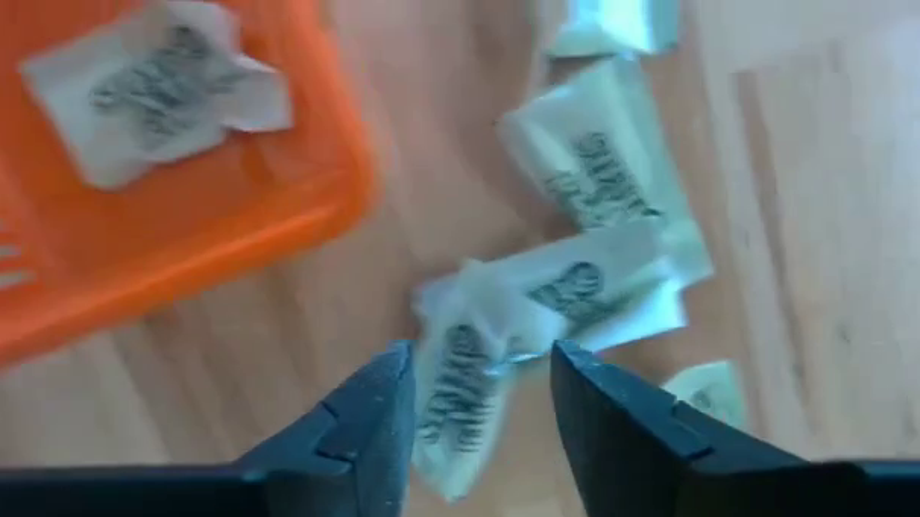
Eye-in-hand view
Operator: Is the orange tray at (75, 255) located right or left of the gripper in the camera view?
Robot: Left
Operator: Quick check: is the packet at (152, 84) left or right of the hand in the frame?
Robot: Left
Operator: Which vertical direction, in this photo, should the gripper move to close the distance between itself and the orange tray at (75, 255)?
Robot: Up
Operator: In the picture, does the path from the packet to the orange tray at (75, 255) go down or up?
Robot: Down
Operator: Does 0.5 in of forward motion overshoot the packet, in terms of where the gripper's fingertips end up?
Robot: Nope
